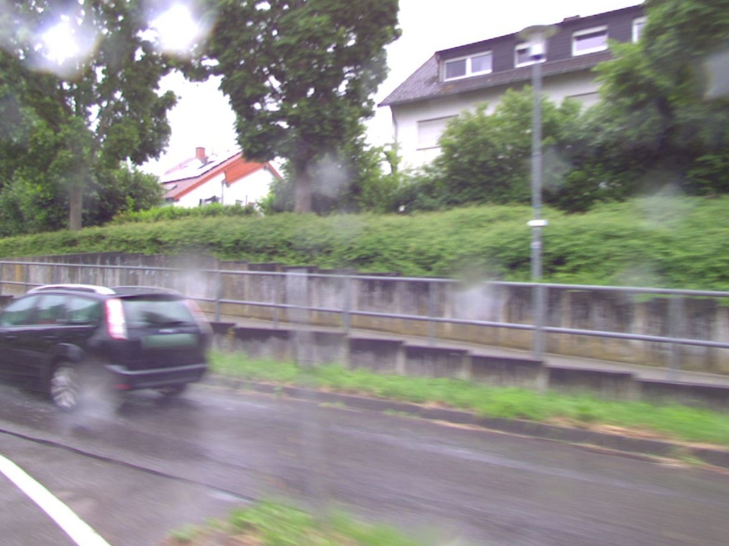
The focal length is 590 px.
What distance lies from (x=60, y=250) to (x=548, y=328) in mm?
15762

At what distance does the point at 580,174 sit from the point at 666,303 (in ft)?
26.5

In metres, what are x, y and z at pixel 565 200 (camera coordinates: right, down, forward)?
(5.05, -1.77, 15.22)

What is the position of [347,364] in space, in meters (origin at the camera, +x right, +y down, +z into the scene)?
(-0.26, 1.33, 8.85)

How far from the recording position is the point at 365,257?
11750mm

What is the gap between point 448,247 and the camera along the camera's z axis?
10.8 m

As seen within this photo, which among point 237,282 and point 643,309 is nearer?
point 643,309

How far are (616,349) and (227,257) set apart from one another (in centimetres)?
885

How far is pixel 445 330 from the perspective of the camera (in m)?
10.3

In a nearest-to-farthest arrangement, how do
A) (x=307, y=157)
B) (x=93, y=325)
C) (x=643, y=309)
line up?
1. (x=93, y=325)
2. (x=643, y=309)
3. (x=307, y=157)

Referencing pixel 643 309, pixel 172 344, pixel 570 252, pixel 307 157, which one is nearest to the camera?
pixel 172 344

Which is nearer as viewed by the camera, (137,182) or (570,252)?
(570,252)

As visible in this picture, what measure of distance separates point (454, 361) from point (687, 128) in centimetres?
1017

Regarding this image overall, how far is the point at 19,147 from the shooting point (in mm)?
17706

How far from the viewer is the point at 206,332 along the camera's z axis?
6502 millimetres

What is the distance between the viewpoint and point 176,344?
612cm

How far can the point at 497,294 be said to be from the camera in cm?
980

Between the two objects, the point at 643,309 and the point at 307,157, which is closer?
the point at 643,309

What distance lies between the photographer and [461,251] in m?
10.6

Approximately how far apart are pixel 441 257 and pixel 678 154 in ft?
24.8

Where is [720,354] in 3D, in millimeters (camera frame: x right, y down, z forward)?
(4637, 1030, 7966)

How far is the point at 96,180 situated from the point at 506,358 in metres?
21.5

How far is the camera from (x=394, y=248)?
37.4 ft
